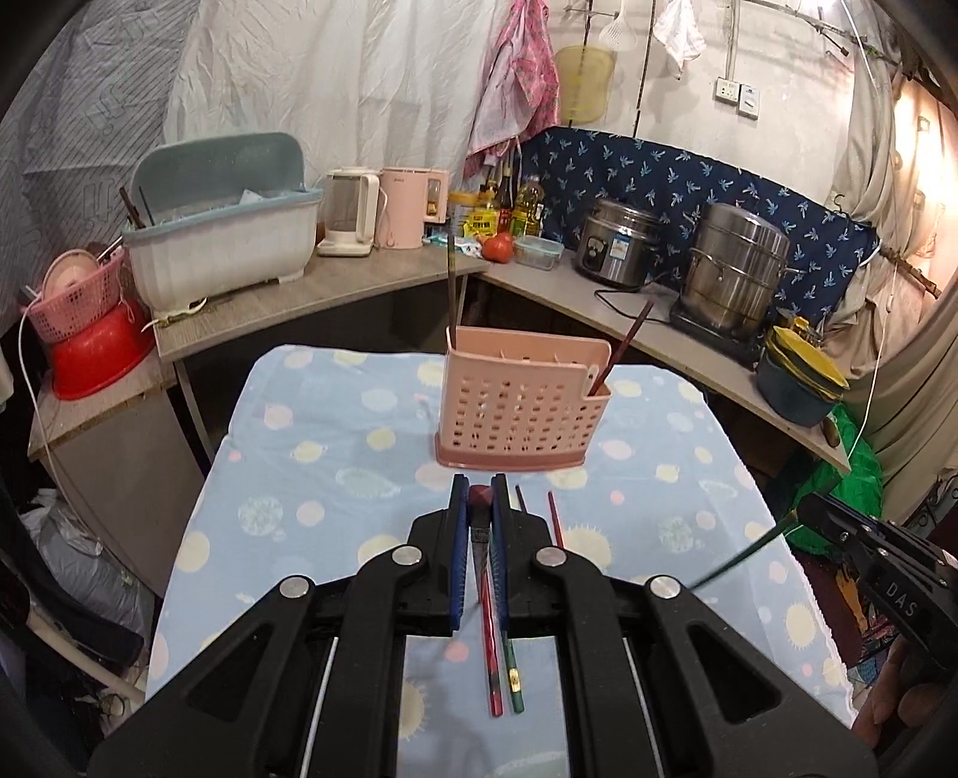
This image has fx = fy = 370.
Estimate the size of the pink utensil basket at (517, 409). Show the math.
Real span ≈ 15.9 cm
Edges: (517, 470), (531, 333)
Span in pixels = sqrt((531 - 517)^2 + (470 - 333)^2) = 138 px
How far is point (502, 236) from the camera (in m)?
1.090
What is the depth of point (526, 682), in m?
0.226
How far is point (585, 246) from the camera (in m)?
1.047
